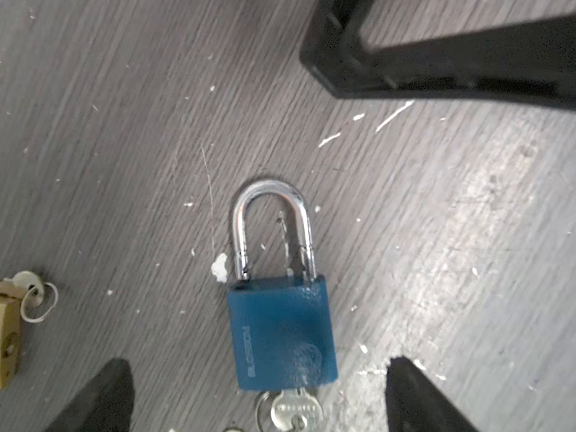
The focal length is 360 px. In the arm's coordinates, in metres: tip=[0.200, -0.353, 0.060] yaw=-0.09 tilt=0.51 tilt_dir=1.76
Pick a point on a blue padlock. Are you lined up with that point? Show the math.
Blue padlock: at (282, 337)
Going straight down, the gripper lands at: (266, 329)
Gap right in the picture ≈ 0.005 m
Gap up in the picture ≈ -0.002 m
Picture right, in the arm's axes = (cos(yaw), sin(yaw)) = (cos(-0.09), sin(-0.09)) = (0.996, -0.090)
Picture up, in the arm's axes = (-sin(yaw), cos(yaw)) = (0.090, 0.996)
Move = gap right × picture right + gap up × picture up = 0.005 × (0.996, -0.090) + (-0.002) × (0.090, 0.996) = (0.005, -0.002) m
Target = tip + move = (0.200, -0.353) + (0.005, -0.002) = (0.205, -0.355) m
Length of the move = √(0.005² + (-0.002)²) = 0.005 m
Lined up (within 0.02 m)? 0.005 < 0.02, so yes
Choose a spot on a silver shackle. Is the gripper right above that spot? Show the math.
Silver shackle: at (265, 186)
Going straight down, the gripper lands at: (266, 329)
Gap right in the picture ≈ -0.001 m
Gap up in the picture ≈ 0.049 m
Picture right, in the arm's axes = (cos(yaw), sin(yaw)) = (cos(-0.09), sin(-0.09)) = (0.996, -0.090)
Picture up, in the arm's axes = (-sin(yaw), cos(yaw)) = (0.090, 0.996)
Move = gap right × picture right + gap up × picture up = -0.001 × (0.996, -0.090) + 0.049 × (0.090, 0.996) = (0.003, 0.049) m
Target = tip + move = (0.200, -0.353) + (0.003, 0.049) = (0.203, -0.304) m
Length of the move = √(0.003² + 0.049²) = 0.049 m
Lined up (within 0.02 m)? 0.049 ≥ 0.02, so no
